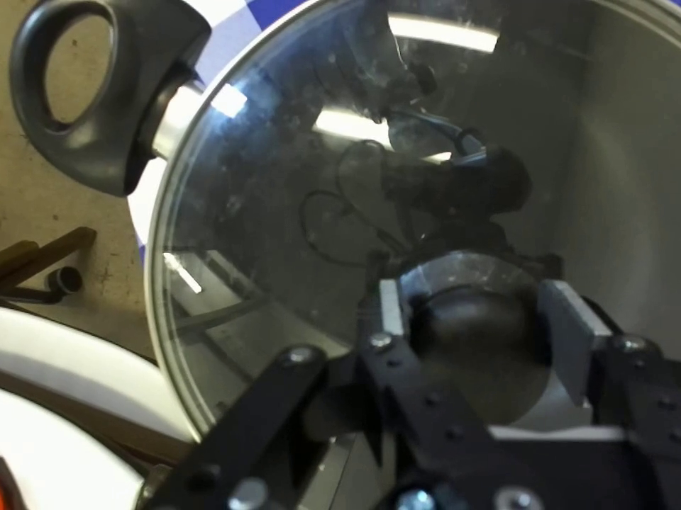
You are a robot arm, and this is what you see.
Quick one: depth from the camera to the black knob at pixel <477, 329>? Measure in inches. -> about 5.9 inches
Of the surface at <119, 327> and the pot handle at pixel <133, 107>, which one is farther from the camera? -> the surface at <119, 327>
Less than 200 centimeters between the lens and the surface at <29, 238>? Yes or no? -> yes
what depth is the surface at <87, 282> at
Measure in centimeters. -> about 124.3 centimeters
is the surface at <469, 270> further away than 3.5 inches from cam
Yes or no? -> yes
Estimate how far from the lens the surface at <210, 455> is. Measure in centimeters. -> about 8.9 centimeters
